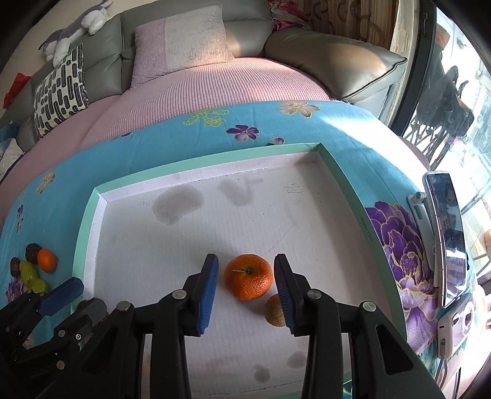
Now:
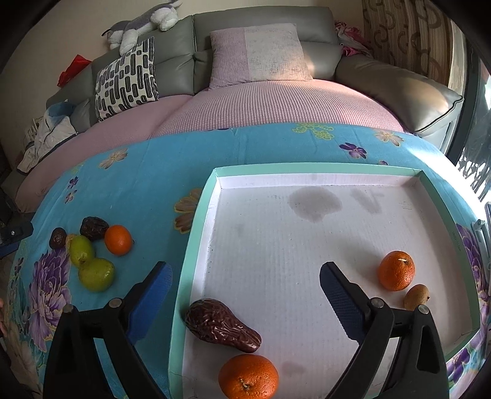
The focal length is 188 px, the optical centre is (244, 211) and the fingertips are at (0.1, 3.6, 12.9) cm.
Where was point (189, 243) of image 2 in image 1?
[75, 259]
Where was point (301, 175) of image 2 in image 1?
[164, 177]
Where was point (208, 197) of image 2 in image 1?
[91, 215]
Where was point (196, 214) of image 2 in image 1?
[80, 233]
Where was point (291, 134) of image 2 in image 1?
[181, 128]
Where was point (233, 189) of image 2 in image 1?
[115, 201]
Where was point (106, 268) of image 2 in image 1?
[41, 285]
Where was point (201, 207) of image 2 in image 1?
[84, 225]
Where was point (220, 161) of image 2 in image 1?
[113, 171]
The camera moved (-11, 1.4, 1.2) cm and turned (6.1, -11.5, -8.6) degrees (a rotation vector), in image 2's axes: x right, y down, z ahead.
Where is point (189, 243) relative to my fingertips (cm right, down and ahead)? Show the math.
In image 1: (75, 259)
Lens distortion: too large to triangulate
Depth ≈ 14.8 cm
Right of the camera ≈ -4.5 cm
Down from the camera ≈ 2.7 cm
From the fingertips = (right, down, depth) - fingertips = (-4.5, 2.7, 14.8) - (0.1, 3.6, 12.9) = (-4.6, -0.9, 1.9) cm
Between the fingers? no
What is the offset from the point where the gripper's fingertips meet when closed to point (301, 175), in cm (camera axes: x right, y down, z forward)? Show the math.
In image 1: (164, 177)
Lens distortion: too large to triangulate
Depth ≈ 20.4 cm
Right of the camera ≈ 6.5 cm
Down from the camera ≈ -4.1 cm
From the fingertips = (right, down, depth) - fingertips = (6.5, -4.1, 20.4) - (0.1, 3.6, 12.9) = (6.4, -7.7, 7.5) cm
Between the fingers? no
